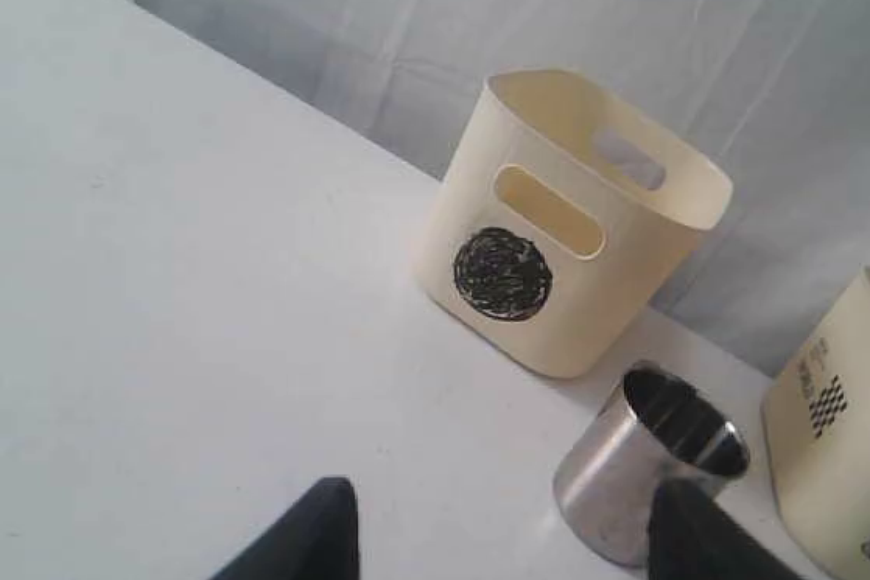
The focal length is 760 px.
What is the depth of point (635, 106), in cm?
72.5
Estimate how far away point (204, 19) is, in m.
0.76
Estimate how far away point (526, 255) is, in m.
0.49
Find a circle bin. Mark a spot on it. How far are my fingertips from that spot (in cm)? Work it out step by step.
Where the fingertips would meet: pixel (506, 532), depth ≈ 12.0 cm
Circle bin: pixel (576, 202), depth ≈ 45.7 cm
Forward = object depth - fingertip depth = 45.7 - 12.0 = 33.7 cm
Right of the fingertips ≈ 4.7 cm
Down from the fingertips ≈ -10.7 cm
Straight-line distance = √(forward² + right² + down²) = √(33.7² + 4.7² + (-10.7)²) = 35.7 cm
